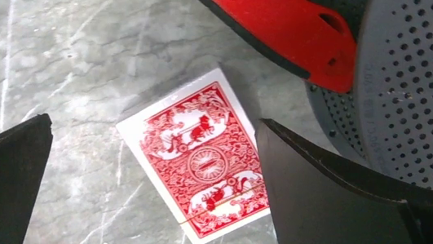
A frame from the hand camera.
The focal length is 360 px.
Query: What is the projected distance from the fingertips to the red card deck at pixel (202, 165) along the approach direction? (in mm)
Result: 9mm.
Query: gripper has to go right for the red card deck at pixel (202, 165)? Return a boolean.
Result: True
